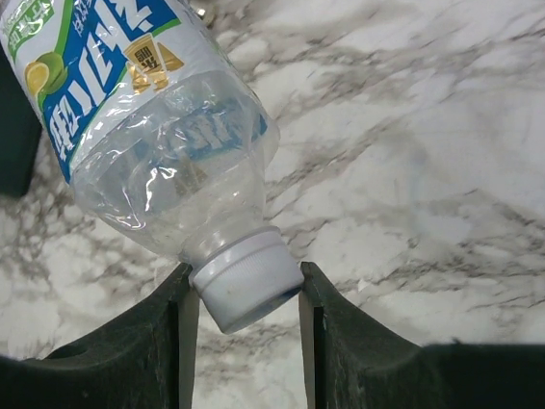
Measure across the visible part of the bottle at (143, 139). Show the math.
Real size ≈ 5.9 cm
Opposite edges: (65, 177), (248, 89)
Size in pixels = sqrt((248 - 65)^2 + (177 - 89)^2) = 203 px
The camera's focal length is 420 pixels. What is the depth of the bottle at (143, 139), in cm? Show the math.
Distance = focal length * real size / size in pixels = 420 * 5.9 / 203 = 12.2 cm
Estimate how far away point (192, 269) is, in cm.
12.9
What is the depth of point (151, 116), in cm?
11.4
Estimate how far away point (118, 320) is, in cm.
9.1
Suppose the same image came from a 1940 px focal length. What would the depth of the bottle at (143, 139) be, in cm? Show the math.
Distance = focal length * real size / size in pixels = 1940 * 5.9 / 203 = 56.4 cm
